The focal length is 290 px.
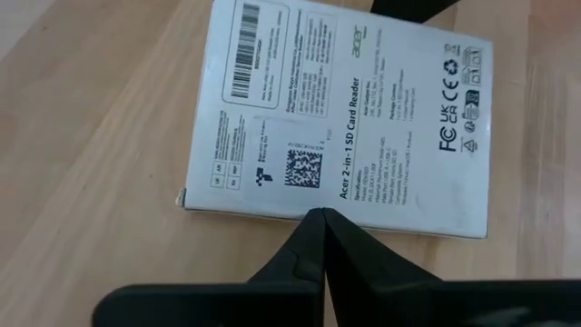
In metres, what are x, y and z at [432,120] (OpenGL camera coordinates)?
(0.061, 0.020, -0.128)

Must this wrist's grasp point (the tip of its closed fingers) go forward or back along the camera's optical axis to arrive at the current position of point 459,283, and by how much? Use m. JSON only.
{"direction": "back", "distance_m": 0.074}

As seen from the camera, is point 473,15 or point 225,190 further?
point 473,15

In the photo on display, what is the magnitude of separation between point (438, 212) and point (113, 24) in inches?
6.61

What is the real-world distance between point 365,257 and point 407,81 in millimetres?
90

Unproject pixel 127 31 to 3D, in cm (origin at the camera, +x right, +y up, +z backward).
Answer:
(-7.7, 6.3, -13.6)

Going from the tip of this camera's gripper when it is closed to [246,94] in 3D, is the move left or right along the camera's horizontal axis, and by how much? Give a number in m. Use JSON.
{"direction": "left", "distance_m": 0.029}

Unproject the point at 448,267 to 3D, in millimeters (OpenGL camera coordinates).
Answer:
(69, -45, -130)

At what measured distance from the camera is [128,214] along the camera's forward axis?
4.67 inches

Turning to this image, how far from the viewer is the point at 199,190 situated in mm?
109

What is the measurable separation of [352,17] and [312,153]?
6.3 cm

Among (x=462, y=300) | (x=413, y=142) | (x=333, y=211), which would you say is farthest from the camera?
(x=413, y=142)

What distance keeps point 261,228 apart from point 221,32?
82 millimetres

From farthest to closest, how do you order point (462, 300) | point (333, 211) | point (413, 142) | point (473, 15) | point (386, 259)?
point (473, 15) → point (413, 142) → point (333, 211) → point (386, 259) → point (462, 300)

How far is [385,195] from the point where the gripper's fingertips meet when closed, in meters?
0.030

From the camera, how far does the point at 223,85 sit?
0.116 meters

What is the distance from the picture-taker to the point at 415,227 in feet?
0.393

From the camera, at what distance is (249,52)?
0.119m

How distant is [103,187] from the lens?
0.119 m

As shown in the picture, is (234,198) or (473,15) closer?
(234,198)

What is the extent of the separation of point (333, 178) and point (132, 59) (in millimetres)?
106

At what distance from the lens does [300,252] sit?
0.235ft

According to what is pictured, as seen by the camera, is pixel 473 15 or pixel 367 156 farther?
pixel 473 15

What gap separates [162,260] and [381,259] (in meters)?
0.089

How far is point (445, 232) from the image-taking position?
0.121 m

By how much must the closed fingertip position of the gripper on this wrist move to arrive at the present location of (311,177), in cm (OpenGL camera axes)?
(-0.3, 1.5, -0.7)

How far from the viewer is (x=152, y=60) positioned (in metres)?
0.135
